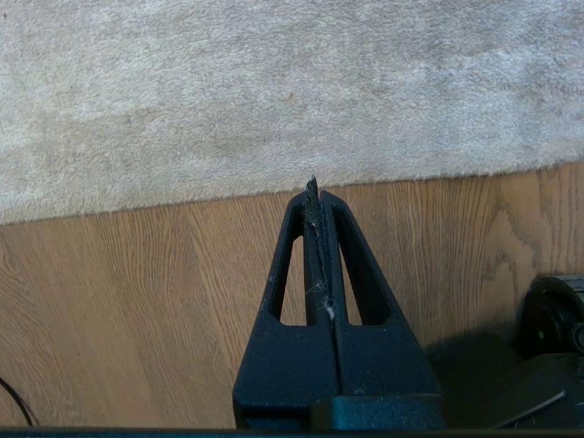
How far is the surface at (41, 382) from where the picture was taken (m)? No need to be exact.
0.63 metres

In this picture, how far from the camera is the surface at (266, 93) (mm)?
439 millimetres

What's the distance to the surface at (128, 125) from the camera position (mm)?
454 millimetres

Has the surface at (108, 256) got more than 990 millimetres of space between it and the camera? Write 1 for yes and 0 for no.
0

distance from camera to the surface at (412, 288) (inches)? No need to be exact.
22 inches

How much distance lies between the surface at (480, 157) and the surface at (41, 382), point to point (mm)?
730 millimetres

